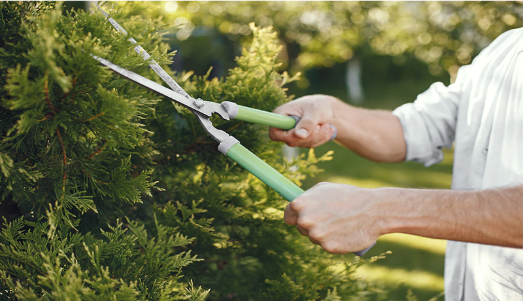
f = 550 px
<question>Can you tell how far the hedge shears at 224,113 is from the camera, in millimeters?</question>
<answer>~791 millimeters.</answer>
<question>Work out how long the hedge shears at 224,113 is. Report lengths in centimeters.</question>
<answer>~50.0 centimeters.</answer>
